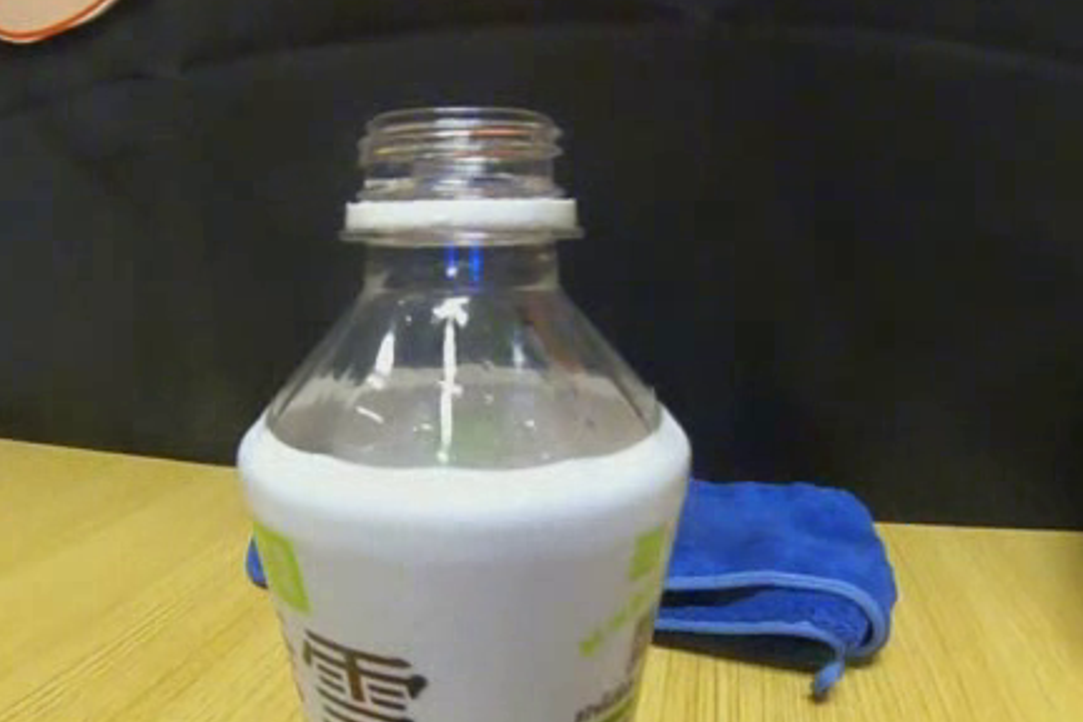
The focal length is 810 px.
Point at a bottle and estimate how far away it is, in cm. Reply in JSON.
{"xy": [460, 449], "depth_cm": 8.2}
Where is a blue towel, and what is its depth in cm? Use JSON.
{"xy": [783, 575], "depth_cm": 30.0}
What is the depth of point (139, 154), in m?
0.454
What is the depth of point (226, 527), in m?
0.446
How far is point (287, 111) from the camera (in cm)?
41.8
